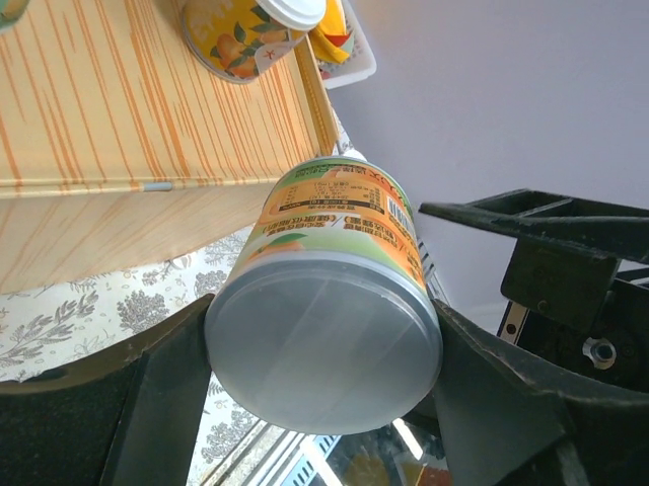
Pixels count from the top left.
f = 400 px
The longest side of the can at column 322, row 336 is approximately 0.101 m.
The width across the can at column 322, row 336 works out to 0.066 m.
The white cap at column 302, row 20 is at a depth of 0.230 m.
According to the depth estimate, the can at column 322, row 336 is 0.113 m from the camera.
